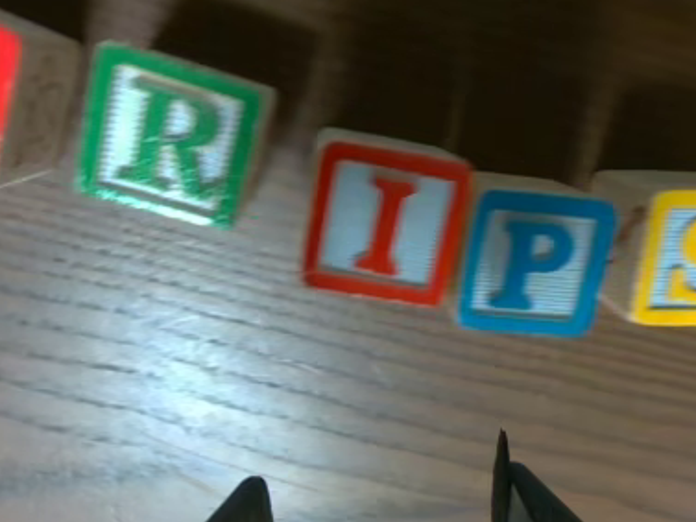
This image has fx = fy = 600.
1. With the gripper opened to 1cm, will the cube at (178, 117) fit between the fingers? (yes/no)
no
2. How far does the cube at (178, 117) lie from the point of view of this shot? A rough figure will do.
11cm, roughly.
